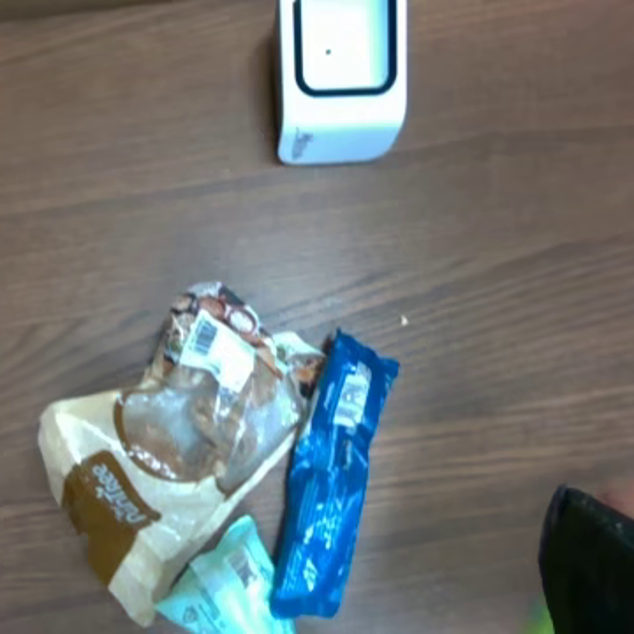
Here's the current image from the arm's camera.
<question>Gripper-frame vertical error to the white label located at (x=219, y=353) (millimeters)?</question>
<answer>down: 121</answer>
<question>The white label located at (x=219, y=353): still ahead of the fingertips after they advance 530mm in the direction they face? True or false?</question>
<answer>False</answer>
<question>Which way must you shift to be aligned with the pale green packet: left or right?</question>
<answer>left</answer>
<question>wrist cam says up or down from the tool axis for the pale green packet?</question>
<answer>down</answer>
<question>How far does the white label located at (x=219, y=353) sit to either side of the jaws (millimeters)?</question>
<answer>left: 9</answer>
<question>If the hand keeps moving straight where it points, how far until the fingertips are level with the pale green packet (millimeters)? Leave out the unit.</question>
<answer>181</answer>
